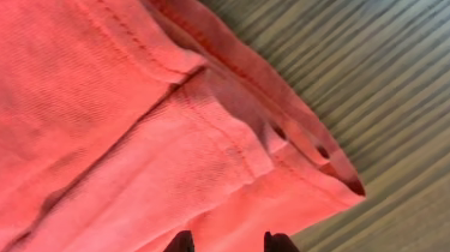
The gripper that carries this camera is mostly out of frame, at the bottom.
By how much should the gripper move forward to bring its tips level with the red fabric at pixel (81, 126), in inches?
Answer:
2.2 inches.
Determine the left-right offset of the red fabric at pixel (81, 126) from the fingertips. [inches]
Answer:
Left: 2.3 inches.
